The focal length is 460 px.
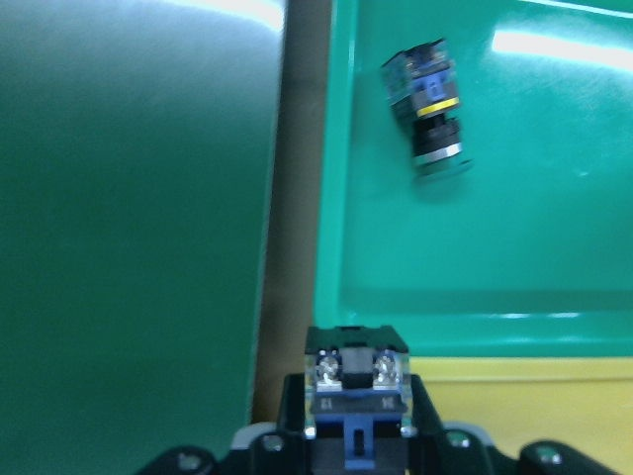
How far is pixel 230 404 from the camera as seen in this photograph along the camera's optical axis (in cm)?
21.8

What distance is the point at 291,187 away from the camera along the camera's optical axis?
284mm

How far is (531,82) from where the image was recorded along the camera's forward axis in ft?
1.001

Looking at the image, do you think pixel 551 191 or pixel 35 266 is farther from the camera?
pixel 551 191

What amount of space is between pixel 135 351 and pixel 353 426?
128 mm

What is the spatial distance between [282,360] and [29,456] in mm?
139

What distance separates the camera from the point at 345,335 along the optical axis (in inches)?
5.62

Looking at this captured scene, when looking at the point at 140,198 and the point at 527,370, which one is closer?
the point at 140,198

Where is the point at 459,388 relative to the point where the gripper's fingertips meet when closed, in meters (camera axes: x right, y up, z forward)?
(0.084, -0.047, 0.157)

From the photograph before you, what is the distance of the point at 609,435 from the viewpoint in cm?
34.7

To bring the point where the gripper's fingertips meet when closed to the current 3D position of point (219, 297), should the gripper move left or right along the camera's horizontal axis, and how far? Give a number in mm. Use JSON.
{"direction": "left", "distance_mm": 59}

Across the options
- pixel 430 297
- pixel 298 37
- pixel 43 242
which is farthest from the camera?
pixel 430 297

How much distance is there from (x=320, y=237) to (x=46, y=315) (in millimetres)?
139

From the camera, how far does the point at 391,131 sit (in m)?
0.291

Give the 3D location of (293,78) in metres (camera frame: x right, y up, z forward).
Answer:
(-0.018, 0.095, 0.278)

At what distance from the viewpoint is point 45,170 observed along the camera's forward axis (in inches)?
7.56

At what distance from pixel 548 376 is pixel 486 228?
0.342 feet

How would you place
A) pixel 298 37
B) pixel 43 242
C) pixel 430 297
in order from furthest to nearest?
pixel 430 297 → pixel 298 37 → pixel 43 242

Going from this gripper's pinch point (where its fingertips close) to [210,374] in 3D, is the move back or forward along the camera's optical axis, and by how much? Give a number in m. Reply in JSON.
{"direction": "forward", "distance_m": 0.055}

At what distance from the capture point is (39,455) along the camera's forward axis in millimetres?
202

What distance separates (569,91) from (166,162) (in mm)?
269

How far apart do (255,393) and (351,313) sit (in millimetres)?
79

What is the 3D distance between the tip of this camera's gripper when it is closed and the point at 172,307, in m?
0.097

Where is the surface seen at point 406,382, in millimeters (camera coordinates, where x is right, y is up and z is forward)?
(23, -41, 128)

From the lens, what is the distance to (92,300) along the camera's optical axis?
0.659 ft

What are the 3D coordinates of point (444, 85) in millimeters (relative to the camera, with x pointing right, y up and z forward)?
(69, 84, 257)

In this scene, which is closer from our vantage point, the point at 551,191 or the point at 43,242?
the point at 43,242
